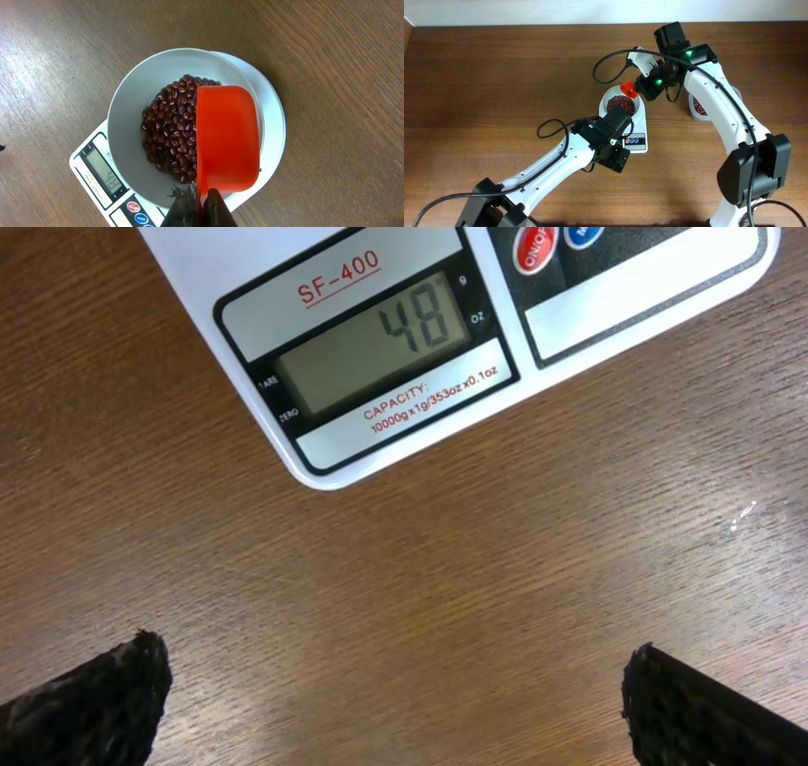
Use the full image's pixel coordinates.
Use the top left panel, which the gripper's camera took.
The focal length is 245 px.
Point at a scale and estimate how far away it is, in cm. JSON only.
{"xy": [100, 173], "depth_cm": 26.4}
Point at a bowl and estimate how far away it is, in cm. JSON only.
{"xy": [127, 104], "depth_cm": 20.5}
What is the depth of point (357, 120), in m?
0.236
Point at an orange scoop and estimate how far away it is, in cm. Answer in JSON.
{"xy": [226, 138], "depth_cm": 10.8}
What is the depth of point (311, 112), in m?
0.244
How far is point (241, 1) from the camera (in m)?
0.263
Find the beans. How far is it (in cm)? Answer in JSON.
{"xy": [169, 126], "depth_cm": 21.9}
